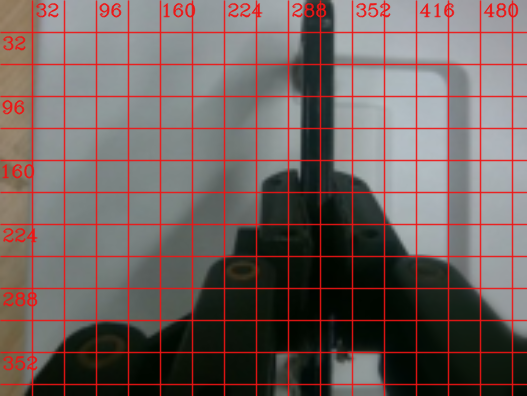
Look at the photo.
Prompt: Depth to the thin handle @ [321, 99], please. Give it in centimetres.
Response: About 9.1cm.

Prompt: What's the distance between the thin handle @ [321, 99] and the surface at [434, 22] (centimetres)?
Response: About 7.9cm.

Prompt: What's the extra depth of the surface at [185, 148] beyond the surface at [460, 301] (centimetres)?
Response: About 7.4cm.

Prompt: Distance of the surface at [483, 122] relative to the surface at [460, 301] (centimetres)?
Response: About 9.8cm.

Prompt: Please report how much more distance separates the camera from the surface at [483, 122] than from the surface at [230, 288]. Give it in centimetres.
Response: About 7.1cm.

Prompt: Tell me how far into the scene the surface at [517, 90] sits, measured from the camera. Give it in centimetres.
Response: About 14.0cm.

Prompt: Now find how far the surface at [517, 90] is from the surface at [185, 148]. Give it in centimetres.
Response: About 11.7cm.

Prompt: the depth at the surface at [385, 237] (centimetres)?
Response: About 7.7cm.

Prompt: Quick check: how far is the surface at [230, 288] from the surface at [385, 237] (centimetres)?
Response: About 3.0cm.

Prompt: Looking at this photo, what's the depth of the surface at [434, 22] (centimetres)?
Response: About 14.0cm.

